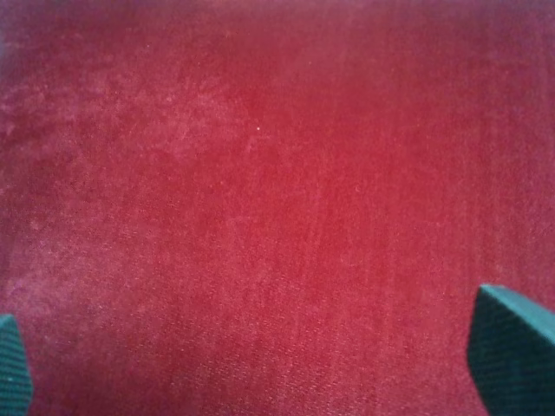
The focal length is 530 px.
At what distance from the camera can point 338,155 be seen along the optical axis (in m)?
0.47

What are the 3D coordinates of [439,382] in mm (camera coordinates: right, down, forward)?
(104, 109, 358)

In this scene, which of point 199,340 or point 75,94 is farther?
point 75,94

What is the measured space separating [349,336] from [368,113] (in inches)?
8.52

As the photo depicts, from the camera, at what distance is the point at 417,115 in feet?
1.60

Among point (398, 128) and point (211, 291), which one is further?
point (398, 128)

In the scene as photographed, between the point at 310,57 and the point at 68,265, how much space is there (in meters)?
0.30

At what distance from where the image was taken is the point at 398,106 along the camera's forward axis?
49.4 cm

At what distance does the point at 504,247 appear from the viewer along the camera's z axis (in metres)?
0.41

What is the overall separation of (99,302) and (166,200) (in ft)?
0.33

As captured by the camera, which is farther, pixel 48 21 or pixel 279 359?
pixel 48 21

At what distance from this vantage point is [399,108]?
0.49m

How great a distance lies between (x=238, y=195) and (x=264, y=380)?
155 millimetres

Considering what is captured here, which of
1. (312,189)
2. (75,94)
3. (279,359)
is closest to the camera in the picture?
(279,359)

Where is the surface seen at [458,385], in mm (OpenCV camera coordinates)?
(117, 111, 356)

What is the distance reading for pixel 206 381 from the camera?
1.190 feet

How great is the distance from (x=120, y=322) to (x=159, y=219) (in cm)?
9.0

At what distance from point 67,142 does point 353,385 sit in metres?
0.33

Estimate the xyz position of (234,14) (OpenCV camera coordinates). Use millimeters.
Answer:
(-52, -220, 575)

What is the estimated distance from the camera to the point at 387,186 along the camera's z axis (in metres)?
0.45

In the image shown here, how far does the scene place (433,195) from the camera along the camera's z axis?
43.9cm

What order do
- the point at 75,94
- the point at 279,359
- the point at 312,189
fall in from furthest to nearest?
the point at 75,94 > the point at 312,189 > the point at 279,359

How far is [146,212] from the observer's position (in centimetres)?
43.9
